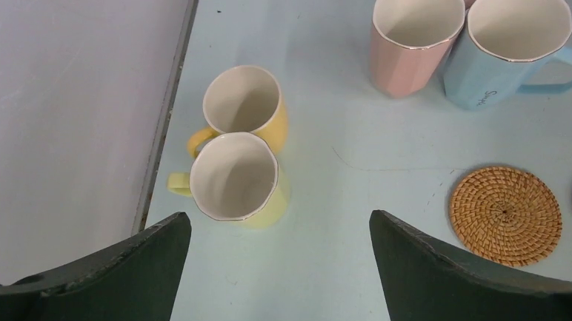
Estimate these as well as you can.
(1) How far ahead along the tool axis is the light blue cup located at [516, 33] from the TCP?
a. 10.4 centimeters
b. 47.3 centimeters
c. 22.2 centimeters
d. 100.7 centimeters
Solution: c
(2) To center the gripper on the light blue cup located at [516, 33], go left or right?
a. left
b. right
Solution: b
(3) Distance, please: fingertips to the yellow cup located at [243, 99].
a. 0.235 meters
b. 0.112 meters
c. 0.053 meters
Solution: a
